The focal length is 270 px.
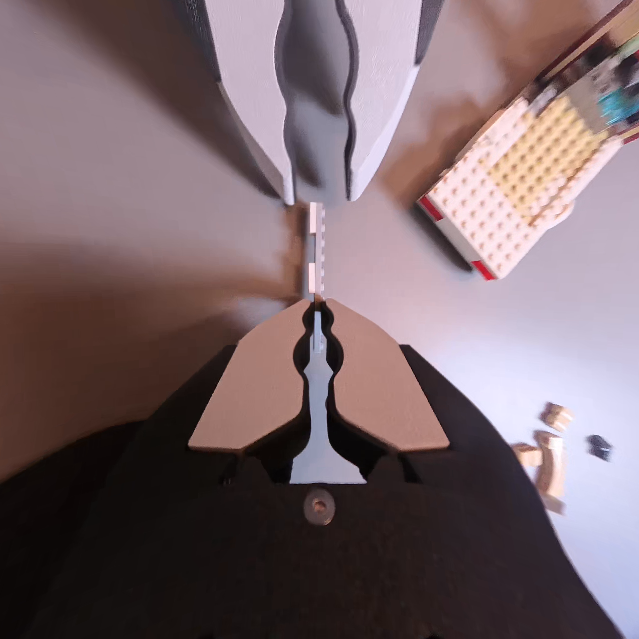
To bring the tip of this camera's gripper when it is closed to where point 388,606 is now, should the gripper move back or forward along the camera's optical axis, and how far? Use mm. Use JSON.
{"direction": "back", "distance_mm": 105}

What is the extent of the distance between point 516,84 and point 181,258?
233 mm

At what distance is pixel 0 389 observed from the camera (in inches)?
5.12

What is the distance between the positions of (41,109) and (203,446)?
180 mm

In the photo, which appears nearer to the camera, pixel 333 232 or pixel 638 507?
pixel 333 232

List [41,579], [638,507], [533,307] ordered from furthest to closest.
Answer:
1. [638,507]
2. [533,307]
3. [41,579]

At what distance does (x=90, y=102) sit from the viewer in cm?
13.2

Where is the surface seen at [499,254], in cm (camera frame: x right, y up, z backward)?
(10.1, 3.7, -15.0)

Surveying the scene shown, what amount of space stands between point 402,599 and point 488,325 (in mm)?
175

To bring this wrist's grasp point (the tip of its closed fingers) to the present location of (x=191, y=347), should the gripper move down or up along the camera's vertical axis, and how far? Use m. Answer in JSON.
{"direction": "down", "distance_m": 0.024}

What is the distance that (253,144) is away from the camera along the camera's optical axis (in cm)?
11.8

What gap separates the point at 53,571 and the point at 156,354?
0.101 m

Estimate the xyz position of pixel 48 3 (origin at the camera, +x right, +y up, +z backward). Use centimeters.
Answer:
(-12.9, 15.0, -12.7)

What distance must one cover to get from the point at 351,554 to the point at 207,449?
0.038 m

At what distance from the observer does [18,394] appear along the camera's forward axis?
0.132 m

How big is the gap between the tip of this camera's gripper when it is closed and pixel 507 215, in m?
0.116

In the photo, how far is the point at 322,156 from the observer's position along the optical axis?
6.03 inches

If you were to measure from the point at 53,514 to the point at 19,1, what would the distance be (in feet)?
0.776

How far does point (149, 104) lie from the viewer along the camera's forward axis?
13.7 centimetres

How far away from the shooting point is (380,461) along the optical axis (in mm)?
60

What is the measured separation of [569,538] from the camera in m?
0.199

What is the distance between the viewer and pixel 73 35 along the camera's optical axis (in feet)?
0.425

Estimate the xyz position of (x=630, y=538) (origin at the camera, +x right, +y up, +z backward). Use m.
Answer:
(0.244, -0.171, -0.210)

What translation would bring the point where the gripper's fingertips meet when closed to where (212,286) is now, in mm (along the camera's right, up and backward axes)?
(-58, 10, -2)

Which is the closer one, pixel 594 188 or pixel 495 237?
pixel 495 237

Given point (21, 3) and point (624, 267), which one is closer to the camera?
point (21, 3)

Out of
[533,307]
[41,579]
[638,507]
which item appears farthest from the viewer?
[638,507]
